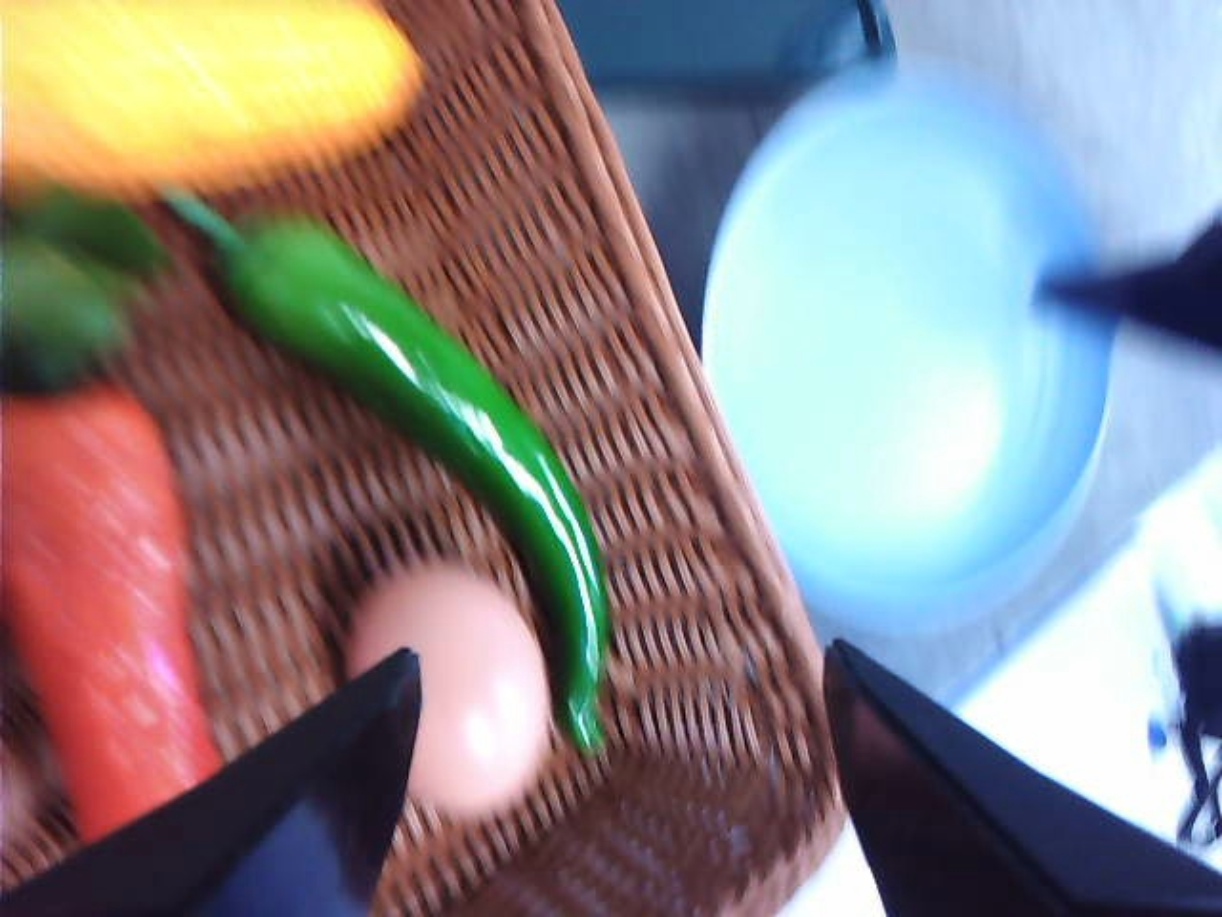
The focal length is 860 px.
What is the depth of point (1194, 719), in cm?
47.2
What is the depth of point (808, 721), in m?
0.244
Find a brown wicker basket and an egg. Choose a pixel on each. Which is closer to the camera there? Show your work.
Brown wicker basket: pixel (493, 205), depth: about 25.0 cm
Egg: pixel (485, 715), depth: about 20.3 cm
Comparison: 20.3 < 25.0
Closer to the camera: egg
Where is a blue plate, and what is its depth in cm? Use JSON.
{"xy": [913, 405], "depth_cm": 38.9}
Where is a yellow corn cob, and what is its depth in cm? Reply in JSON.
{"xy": [134, 96], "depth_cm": 18.0}
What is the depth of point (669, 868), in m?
0.229
